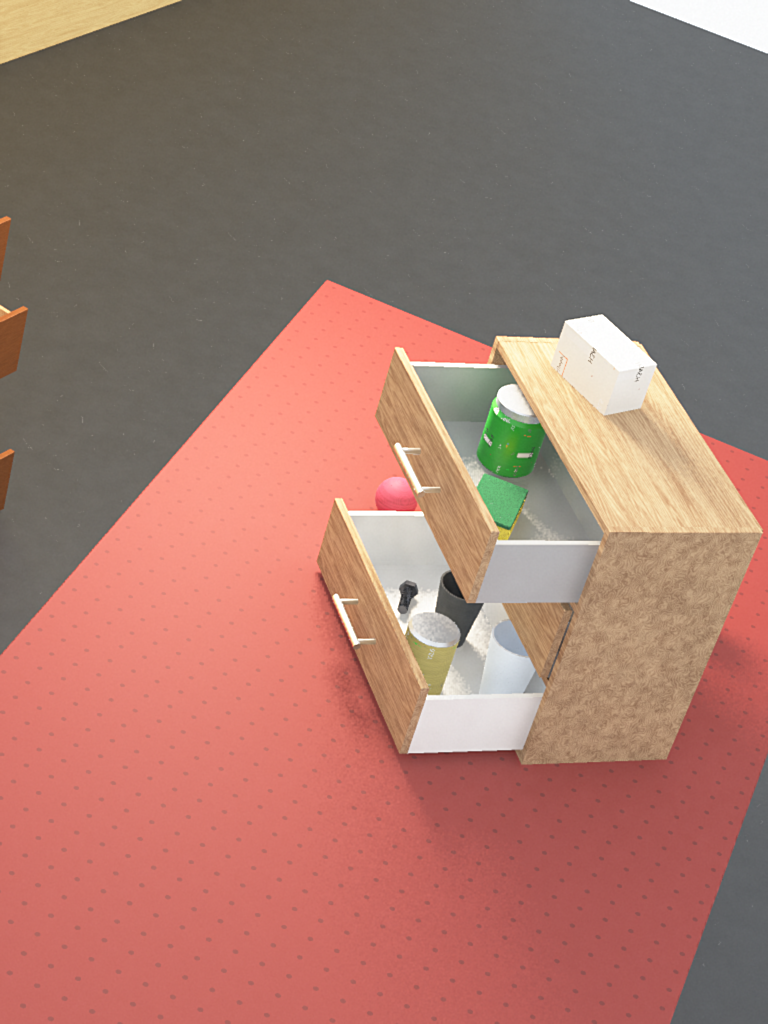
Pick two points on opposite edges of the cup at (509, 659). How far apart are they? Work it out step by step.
Real size: about 6.5 cm
Opposite edges: (487, 655), (532, 664)
Size in pixels = sqrt((532 - 487)^2 + (664 - 655)^2) = 46 px
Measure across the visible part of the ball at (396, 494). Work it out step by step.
Real size: about 5.3 cm
Opposite edges: (396, 477), (396, 511)
Size in pixels = 511 - 477 = 34 px
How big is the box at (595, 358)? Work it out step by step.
Real size: about 14.9 cm
Opposite edges: (563, 329), (642, 401)
Size in pixels = sqrt((642 - 563)^2 + (401 - 329)^2) = 107 px
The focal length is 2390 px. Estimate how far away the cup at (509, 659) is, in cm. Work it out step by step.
Depth = focal length * real size / size in pixels = 2390 * 6.5 / 46 = 337.7 cm
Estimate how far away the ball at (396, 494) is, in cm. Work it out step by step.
Depth = focal length * real size / size in pixels = 2390 * 5.3 / 34 = 372.6 cm
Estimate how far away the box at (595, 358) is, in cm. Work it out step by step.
Depth = focal length * real size / size in pixels = 2390 * 14.9 / 107 = 332.8 cm
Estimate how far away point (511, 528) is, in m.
3.21
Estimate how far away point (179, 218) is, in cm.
603.4
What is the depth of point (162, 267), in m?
5.83
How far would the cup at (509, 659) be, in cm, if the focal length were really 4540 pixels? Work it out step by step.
Depth = focal length * real size / size in pixels = 4540 * 6.5 / 46 = 641.5 cm
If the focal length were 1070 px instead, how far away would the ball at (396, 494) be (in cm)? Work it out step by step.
Depth = focal length * real size / size in pixels = 1070 * 5.3 / 34 = 166.8 cm
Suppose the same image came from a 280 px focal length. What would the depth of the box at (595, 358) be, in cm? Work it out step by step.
Depth = focal length * real size / size in pixels = 280 * 14.9 / 107 = 39.0 cm
